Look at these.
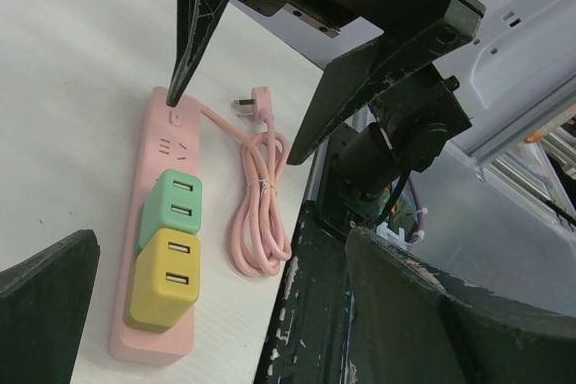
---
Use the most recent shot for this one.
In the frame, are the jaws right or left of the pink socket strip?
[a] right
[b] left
a
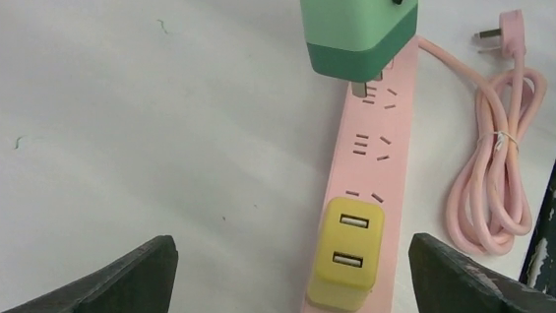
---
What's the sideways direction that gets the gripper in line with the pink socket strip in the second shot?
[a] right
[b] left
a
